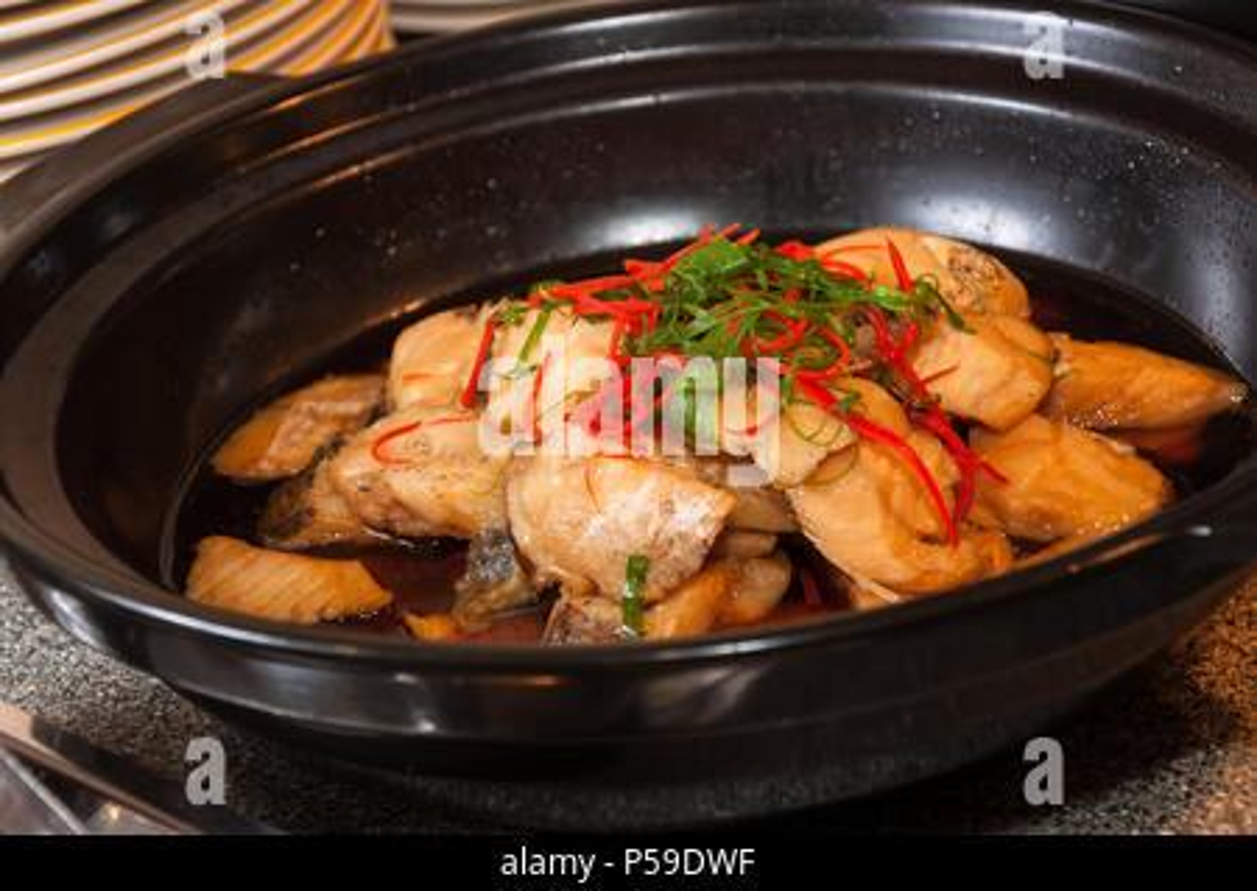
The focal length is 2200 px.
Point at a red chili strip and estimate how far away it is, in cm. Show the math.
Pixel: (886, 439)
Edges: (800, 381), (959, 540)
Size in the image = √((959 - 800)² + (540 - 381)²) = 225 px
Physical size ≈ 5.8 cm
Distance from the camera = focal length · physical size / size in the image = 2200 · 5.8 / 225 = 56.7 cm
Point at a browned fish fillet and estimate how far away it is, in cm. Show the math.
Pixel: (613, 520)
Edges: (509, 512), (719, 529)
Size in the image = √((719 - 509)² + (529 - 512)²) = 211 px
Physical size ≈ 5.5 cm
Distance from the camera = focal length · physical size / size in the image = 2200 · 5.5 / 211 = 57.3 cm
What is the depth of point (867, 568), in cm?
56.7
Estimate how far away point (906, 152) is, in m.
0.753
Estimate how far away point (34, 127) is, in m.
0.807
